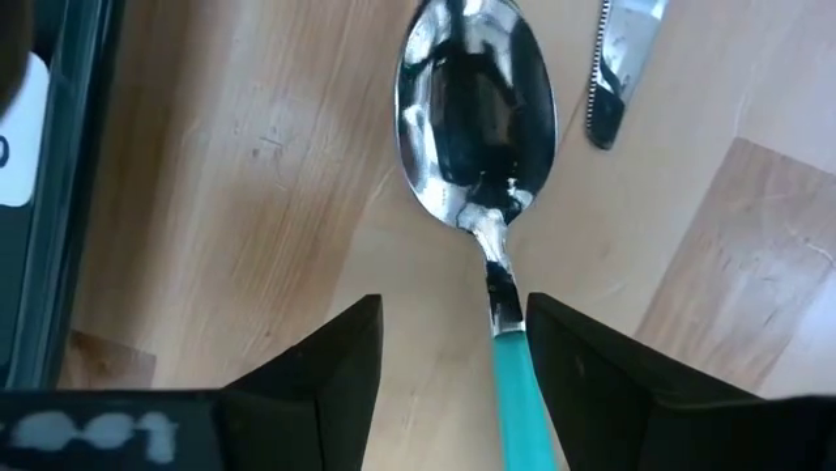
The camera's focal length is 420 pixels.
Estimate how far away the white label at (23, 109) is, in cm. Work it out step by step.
Actual size: about 3.7 cm
Edge pixels: (10, 206), (31, 54)
Size in the image = sqrt((31 - 10)^2 + (206 - 54)^2) = 153 px
Distance = focal length * actual size / size in the image = 420 * 3.7 / 153 = 10.2 cm
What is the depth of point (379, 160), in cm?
11.8
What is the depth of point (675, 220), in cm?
12.2
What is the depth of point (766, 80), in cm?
11.4
